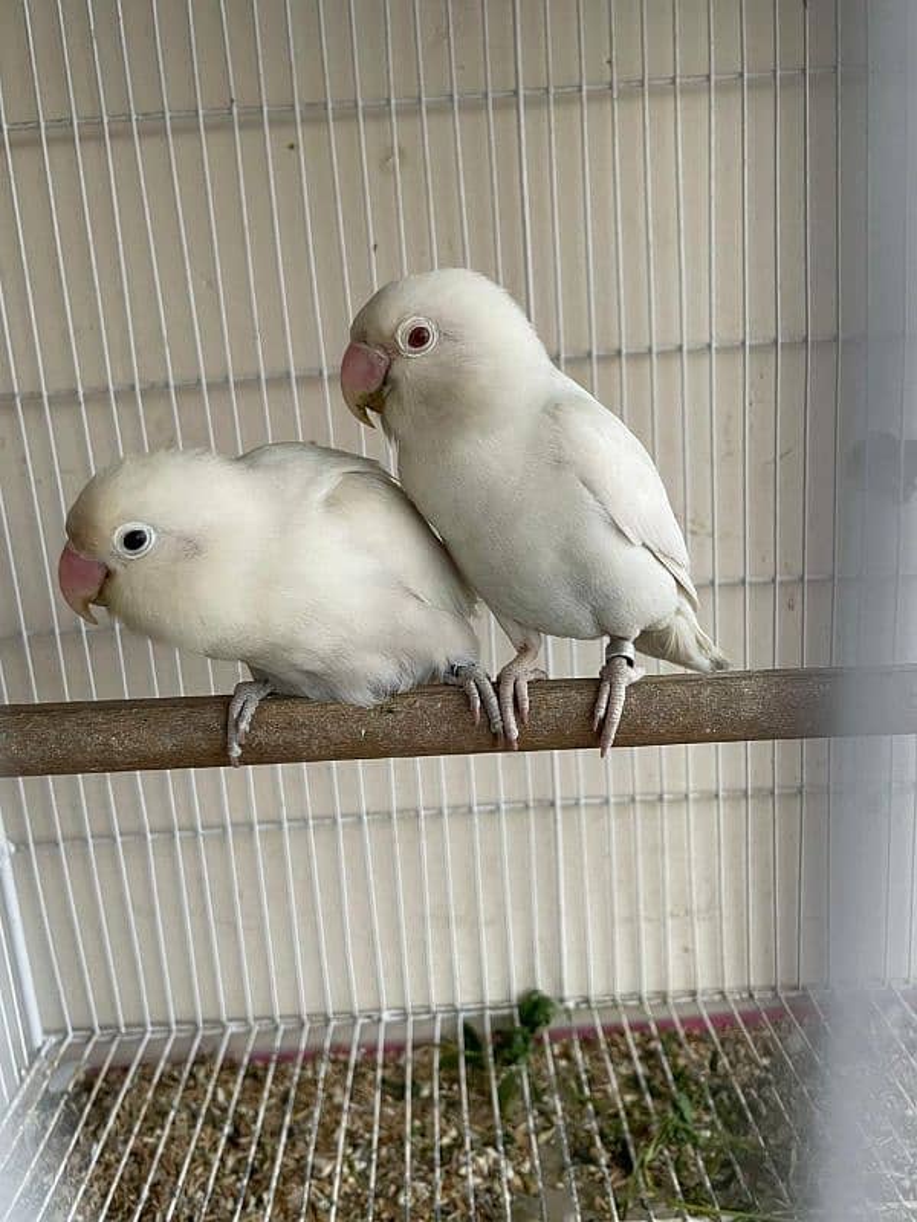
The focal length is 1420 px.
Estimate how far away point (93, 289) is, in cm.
46.7
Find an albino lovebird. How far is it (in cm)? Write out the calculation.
Position in the image: (524, 483)
Endpoints: (392, 286), (690, 666)
Span in pixels = √((690 − 392)² + (666 − 286)²) = 483 px
True span ≈ 12.4 cm
Distance = focal length × true span ÷ span in pixels = 1420 × 12.4 ÷ 483 = 36.5 cm
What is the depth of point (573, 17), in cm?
44.5
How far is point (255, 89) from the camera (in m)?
0.45
